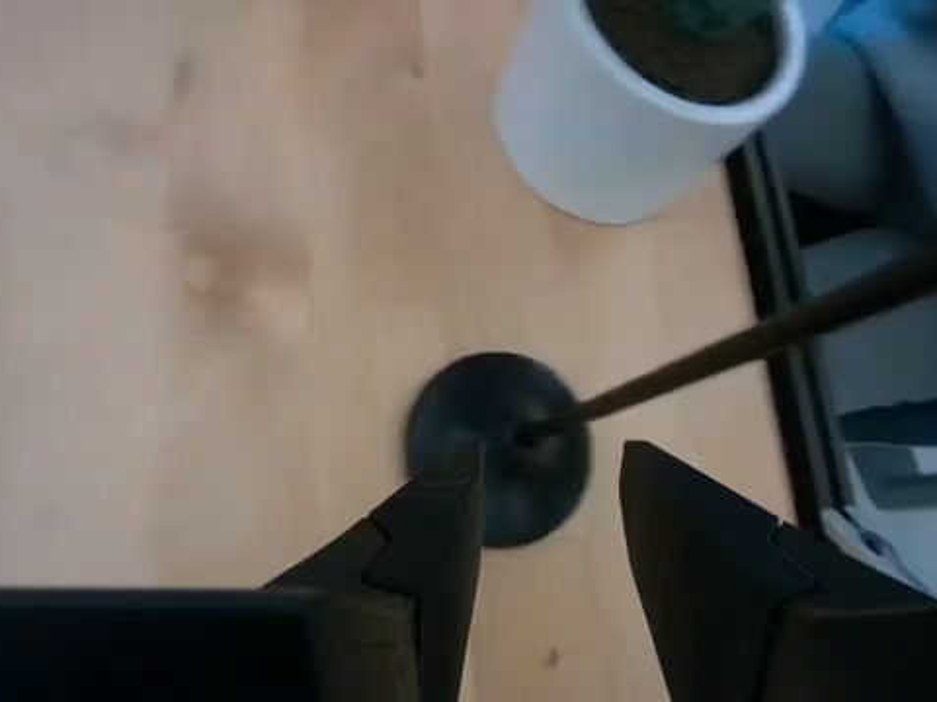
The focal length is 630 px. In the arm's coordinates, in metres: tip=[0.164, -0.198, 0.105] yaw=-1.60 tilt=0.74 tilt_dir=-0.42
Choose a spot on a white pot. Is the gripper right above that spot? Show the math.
White pot: pixel (633, 94)
Spot straight below the gripper: (409, 517)
Offset right in the image ≈ 0.052 m
Offset up in the image ≈ 0.129 m
Image right, in the arm's axes = (cos(yaw), sin(yaw)) = (cos(-1.60), sin(-1.60)) = (-0.029, -1.000)
Image up, in the arm's axes = (-sin(yaw), cos(yaw)) = (1.000, -0.029)
Move = offset right · image right + offset up · image up = 0.052 · (-0.029, -1.000) + 0.129 · (1.000, -0.029) = (0.127, -0.056) m
Target = tip + move = (0.164, -0.198) + (0.127, -0.056) = (0.291, -0.254) m
Length of the move = √(0.127² + (-0.056)²) = 0.139 m
Lined up (within 0.02 m)? 0.139 ≥ 0.02, so no
